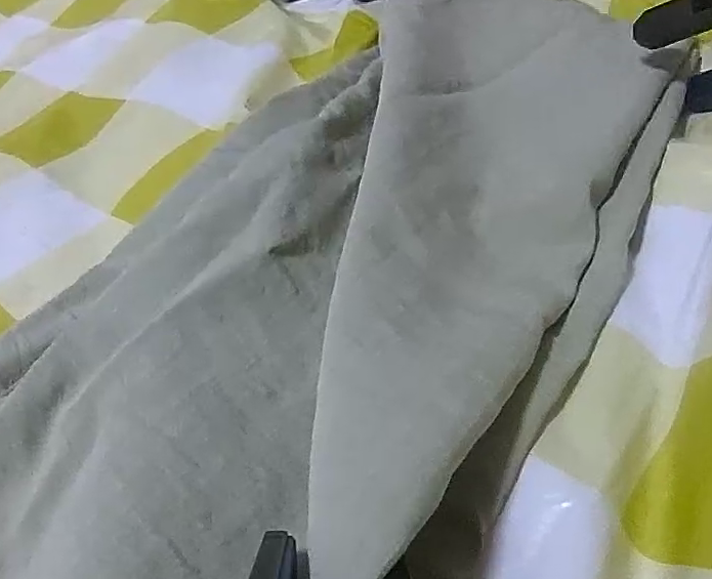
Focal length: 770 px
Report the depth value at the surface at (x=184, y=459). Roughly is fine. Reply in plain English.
The distance from the camera to the surface at (x=184, y=459) is 163 mm.
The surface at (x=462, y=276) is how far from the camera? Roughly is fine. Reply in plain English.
The picture puts the surface at (x=462, y=276) at a depth of 191 mm.
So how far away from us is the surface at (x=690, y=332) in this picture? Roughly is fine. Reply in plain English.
The surface at (x=690, y=332) is at a depth of 199 mm.
